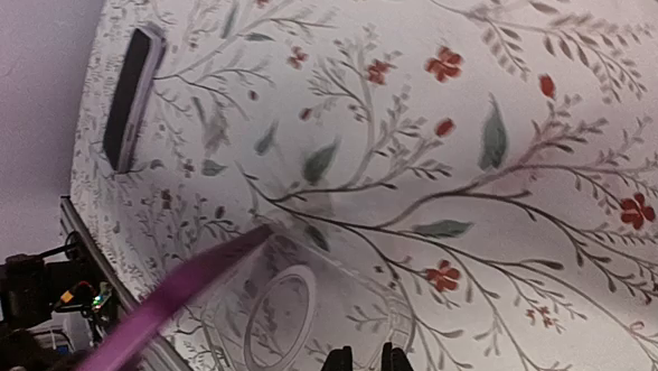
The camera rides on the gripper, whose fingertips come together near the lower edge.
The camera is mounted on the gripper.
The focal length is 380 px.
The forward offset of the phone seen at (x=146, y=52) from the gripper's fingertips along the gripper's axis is 11 inches.
